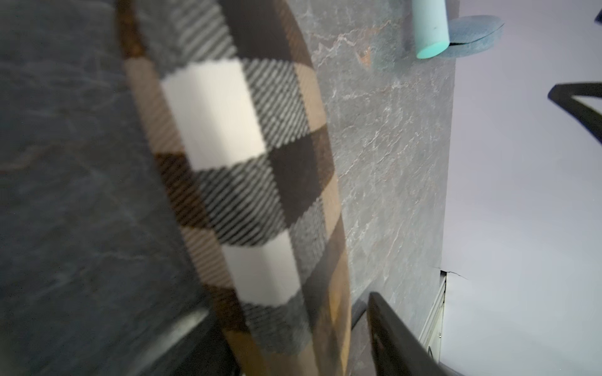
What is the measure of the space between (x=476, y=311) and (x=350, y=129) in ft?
1.911

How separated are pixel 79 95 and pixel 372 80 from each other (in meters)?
0.162

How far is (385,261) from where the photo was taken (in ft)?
0.717

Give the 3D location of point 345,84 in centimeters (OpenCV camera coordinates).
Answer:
(2.7, -6.0, 13.6)

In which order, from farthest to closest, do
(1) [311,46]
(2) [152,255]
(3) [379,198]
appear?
1. (3) [379,198]
2. (1) [311,46]
3. (2) [152,255]

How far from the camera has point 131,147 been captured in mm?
64

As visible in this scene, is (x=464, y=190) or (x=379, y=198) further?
(x=464, y=190)

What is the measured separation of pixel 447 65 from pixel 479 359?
639 millimetres

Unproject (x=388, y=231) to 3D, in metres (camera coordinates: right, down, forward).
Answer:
(0.088, 0.044, 0.215)

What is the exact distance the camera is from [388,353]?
0.203 feet

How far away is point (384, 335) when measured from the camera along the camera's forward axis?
6.6cm

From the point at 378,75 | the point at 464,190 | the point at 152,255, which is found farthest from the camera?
the point at 464,190

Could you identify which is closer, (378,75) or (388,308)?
(388,308)

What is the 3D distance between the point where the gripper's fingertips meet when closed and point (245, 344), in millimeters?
38

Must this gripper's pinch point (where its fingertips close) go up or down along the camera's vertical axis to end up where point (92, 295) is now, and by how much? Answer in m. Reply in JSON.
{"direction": "up", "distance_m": 0.021}

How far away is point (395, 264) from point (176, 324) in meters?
0.226

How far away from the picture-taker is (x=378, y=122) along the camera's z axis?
0.175 meters

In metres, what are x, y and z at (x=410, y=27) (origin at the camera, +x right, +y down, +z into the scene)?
(0.102, -0.140, 0.200)

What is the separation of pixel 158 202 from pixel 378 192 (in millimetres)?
166

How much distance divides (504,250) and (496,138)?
0.677 ft

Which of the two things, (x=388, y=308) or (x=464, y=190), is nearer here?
(x=388, y=308)

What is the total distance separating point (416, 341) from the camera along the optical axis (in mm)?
63

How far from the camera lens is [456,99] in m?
0.366

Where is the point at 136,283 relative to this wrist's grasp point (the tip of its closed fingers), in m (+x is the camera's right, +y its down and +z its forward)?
(-0.054, -0.021, -0.027)

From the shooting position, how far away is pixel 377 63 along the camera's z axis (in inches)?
6.38

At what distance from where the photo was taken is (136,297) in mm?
68

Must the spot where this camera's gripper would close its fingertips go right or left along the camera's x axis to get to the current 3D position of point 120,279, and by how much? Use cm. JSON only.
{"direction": "left", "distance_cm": 5.6}
